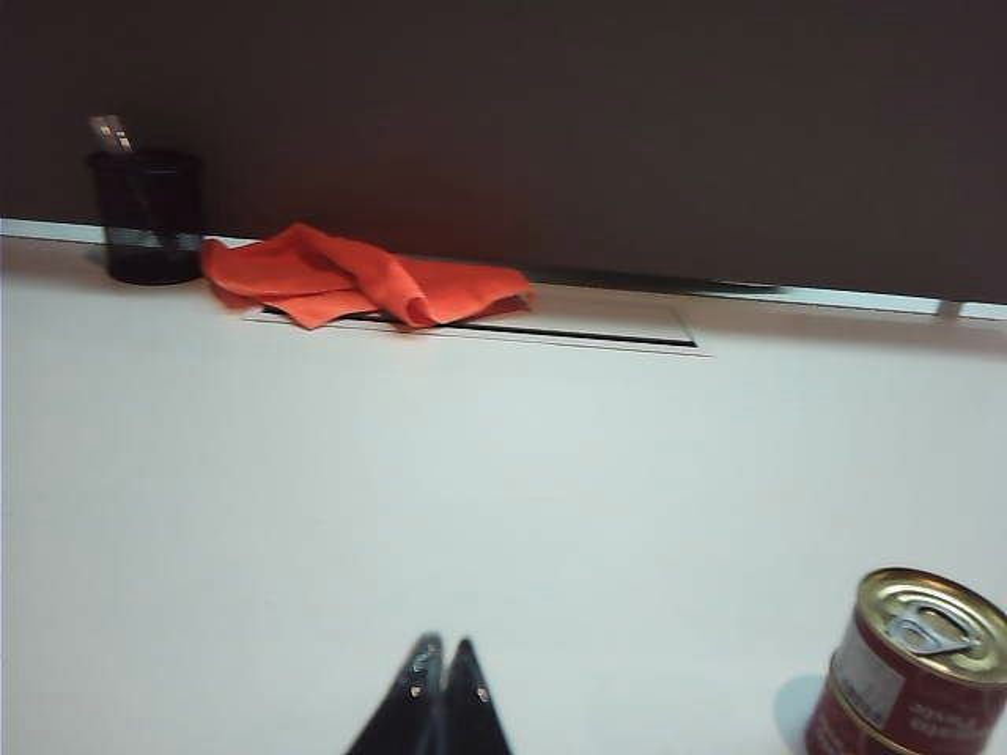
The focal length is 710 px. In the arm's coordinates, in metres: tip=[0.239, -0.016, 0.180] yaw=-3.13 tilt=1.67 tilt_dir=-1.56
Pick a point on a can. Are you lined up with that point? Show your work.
Can: at (921, 656)
Where the gripper would land if lowered straight down: below the image
Gap right in the image: about 0.149 m
Gap up in the image: about 0.107 m
Image right, in the arm's axes = (cos(yaw), sin(yaw)) = (cos(-3.13), sin(-3.13)) = (-1.000, -0.012)
Image up, in the arm's axes = (-sin(yaw), cos(yaw)) = (0.012, -1.000)
Move = gap right * image right + gap up * image up = 0.149 * (-1.000, -0.012) + 0.107 * (0.012, -1.000) = (-0.148, -0.109) m
Target = tip + move = (0.239, -0.016) + (-0.148, -0.109) = (0.091, -0.125) m
Distance to move = sqrt((-0.148)^2 + (-0.109)^2) = 0.184 m
Lined up (within 0.02 m)? 0.184 >= 0.02, so no
